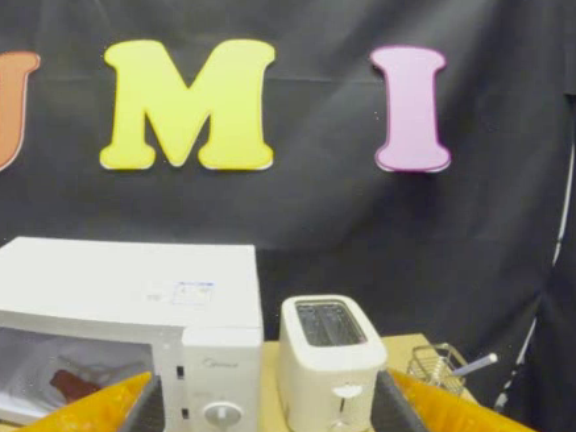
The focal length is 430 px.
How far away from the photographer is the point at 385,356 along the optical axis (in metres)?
0.498

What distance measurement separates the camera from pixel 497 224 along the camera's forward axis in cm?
90.2

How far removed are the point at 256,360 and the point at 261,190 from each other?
503mm

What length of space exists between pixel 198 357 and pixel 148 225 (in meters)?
0.508

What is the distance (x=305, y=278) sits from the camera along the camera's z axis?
883 mm

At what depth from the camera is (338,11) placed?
2.585 feet

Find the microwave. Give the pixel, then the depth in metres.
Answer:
(115, 300), 0.437 metres

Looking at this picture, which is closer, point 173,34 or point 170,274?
point 170,274

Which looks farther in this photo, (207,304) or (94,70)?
(94,70)

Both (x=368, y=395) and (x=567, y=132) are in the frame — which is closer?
(x=368, y=395)

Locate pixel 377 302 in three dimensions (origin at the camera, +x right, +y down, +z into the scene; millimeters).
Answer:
(203, 218, 912)

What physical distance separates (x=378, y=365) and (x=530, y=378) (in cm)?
77.1

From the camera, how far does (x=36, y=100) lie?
0.731 meters

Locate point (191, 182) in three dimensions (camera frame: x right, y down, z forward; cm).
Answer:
(-19.2, -7.7, 82.7)

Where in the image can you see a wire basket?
[444,365]

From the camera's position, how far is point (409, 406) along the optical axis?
0.377ft

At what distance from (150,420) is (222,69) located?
795 millimetres

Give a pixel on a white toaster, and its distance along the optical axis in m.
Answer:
[328,365], 0.480 m

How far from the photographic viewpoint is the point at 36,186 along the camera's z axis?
2.513 feet

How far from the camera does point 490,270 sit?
3.018 feet
